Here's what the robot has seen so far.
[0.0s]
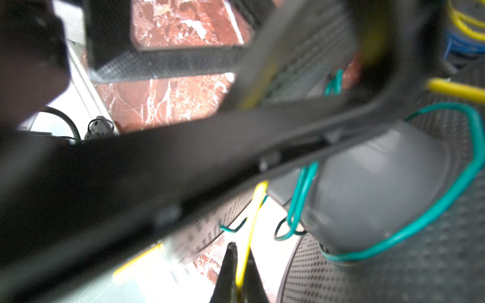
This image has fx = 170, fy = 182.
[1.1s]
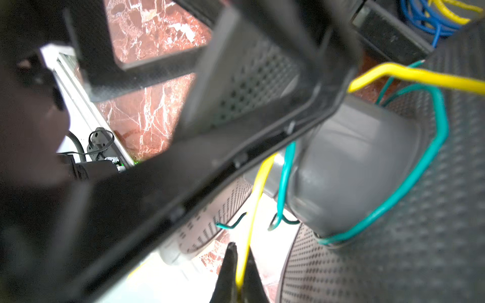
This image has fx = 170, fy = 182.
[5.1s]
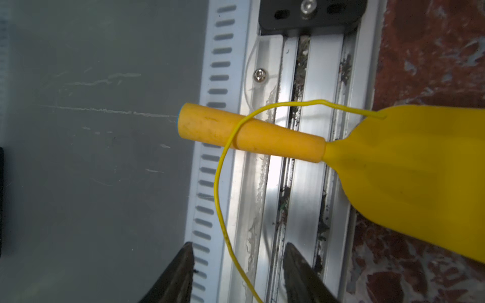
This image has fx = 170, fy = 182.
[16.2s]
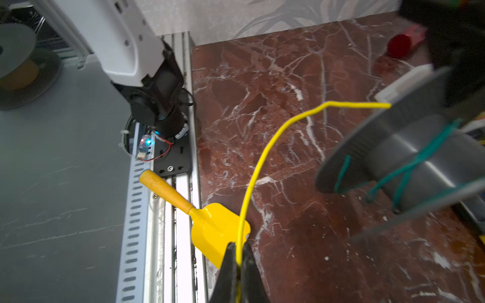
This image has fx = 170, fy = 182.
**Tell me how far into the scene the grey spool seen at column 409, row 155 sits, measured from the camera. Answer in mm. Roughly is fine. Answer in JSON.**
{"value_mm": 150}

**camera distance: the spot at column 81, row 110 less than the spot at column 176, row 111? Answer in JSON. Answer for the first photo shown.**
{"value": false}

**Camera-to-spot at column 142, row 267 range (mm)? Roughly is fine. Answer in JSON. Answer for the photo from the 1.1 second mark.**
{"value_mm": 341}

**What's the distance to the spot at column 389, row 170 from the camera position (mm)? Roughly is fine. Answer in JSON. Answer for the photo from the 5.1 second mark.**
{"value_mm": 102}

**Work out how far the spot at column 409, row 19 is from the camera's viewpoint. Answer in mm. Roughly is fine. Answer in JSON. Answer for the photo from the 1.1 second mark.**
{"value_mm": 160}

